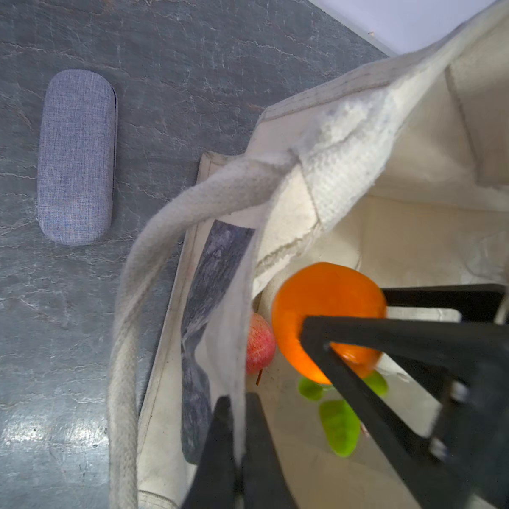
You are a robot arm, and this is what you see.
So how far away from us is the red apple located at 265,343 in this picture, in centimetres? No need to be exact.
around 29 centimetres
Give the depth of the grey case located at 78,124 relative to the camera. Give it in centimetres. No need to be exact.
around 27 centimetres
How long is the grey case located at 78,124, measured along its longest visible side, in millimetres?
around 158 millimetres
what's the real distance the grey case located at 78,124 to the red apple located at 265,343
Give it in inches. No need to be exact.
around 11 inches
